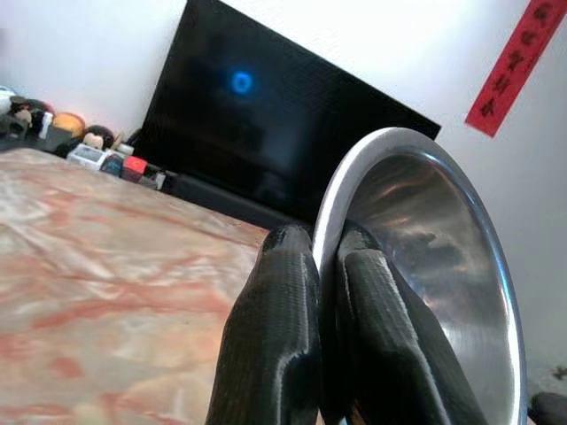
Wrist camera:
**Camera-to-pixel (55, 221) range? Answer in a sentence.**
The estimated depth of pixel (55, 221) from the camera is 18.7 inches.

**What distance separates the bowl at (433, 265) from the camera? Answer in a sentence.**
Seen from the camera, the bowl at (433, 265) lies at a depth of 6.7 inches.

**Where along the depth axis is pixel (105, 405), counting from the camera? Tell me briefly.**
The scene depth at pixel (105, 405) is 10.4 inches.

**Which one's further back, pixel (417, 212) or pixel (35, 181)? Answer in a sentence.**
Of pixel (417, 212) and pixel (35, 181), the one farther from the camera is pixel (35, 181).

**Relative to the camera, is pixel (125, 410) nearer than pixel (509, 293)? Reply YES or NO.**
NO

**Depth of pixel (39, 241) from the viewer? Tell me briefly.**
Pixel (39, 241) sits 16.5 inches from the camera.

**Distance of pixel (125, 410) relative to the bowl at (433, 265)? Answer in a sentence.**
The distance from the bowl at (433, 265) to pixel (125, 410) is 9.6 inches.

